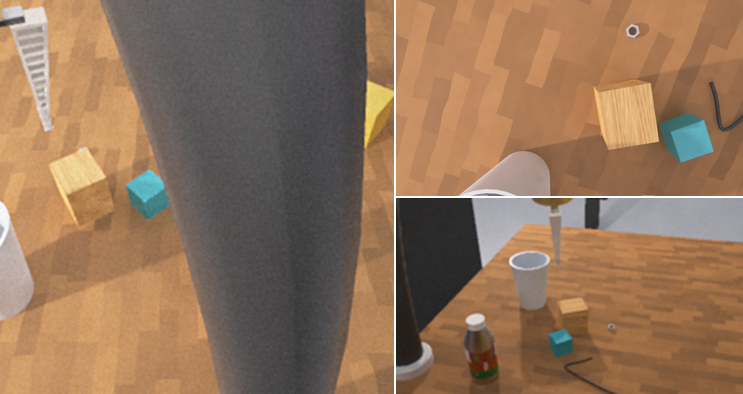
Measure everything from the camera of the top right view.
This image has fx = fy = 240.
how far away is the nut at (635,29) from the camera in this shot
25.7 centimeters
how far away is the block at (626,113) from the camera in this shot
21.5 centimeters
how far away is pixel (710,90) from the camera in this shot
26.9 centimeters
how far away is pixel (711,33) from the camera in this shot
26.0 centimeters
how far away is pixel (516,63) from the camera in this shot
27.0 centimeters
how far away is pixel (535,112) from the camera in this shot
27.7 centimeters
